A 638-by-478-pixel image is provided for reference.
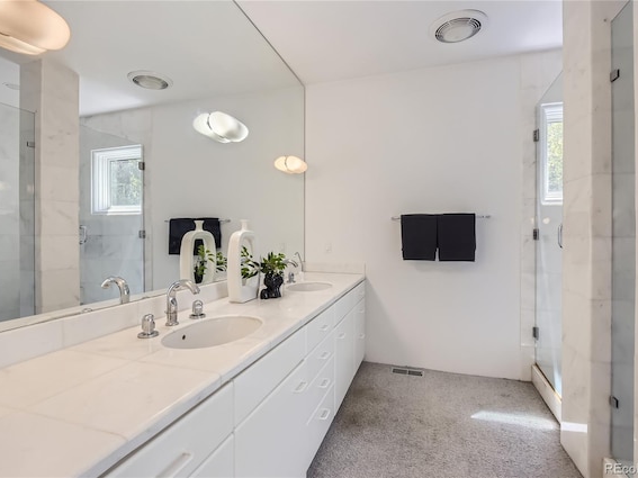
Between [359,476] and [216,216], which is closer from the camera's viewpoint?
[359,476]

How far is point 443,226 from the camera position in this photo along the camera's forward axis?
2.43 meters

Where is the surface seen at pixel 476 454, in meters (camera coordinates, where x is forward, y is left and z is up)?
(1.63, -0.82, -1.12)

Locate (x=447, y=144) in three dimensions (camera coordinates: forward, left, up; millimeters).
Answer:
(2537, -1037, 765)

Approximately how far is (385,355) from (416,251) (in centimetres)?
95

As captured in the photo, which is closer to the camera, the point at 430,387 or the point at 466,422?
the point at 466,422

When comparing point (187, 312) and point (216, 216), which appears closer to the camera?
point (187, 312)

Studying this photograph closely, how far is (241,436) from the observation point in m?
0.89

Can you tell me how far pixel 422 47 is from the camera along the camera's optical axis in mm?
2291

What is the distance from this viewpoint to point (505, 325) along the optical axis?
2430 millimetres

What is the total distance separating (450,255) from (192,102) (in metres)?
2.04

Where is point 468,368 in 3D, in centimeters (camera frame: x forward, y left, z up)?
(251, -120, -103)

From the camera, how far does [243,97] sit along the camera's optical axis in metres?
2.19

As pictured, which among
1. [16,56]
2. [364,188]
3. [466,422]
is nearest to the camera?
[16,56]

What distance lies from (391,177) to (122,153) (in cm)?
199

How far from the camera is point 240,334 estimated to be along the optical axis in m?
1.39

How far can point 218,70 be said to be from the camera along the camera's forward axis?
6.37 ft

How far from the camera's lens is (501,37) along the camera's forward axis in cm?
216

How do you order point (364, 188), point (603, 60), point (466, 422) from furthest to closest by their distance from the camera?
point (364, 188) > point (466, 422) > point (603, 60)

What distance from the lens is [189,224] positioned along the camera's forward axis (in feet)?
5.53

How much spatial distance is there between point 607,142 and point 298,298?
5.26 feet

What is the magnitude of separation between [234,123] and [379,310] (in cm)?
187

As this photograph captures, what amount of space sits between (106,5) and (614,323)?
96.2 inches
